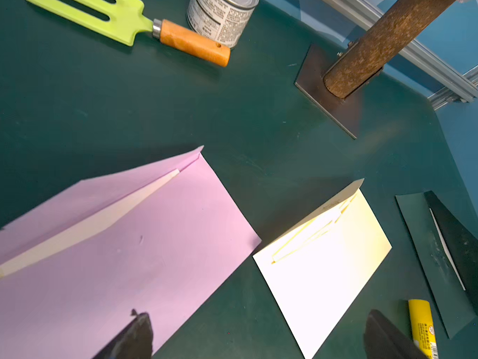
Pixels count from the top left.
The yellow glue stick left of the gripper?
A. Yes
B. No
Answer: B.
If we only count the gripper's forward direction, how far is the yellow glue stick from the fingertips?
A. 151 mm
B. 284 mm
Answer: A.
